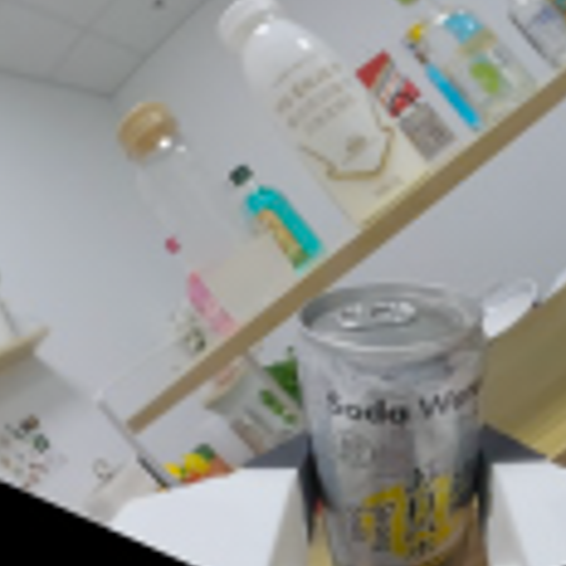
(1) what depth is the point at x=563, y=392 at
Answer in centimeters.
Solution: 23.0 cm
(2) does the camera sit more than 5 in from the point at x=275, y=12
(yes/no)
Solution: yes
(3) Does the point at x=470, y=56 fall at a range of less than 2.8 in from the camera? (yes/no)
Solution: no
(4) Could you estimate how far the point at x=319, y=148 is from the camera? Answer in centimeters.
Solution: 20.7 cm
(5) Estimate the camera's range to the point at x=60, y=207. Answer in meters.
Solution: 1.433 m
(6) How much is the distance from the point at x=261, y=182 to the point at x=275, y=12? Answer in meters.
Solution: 1.916 m
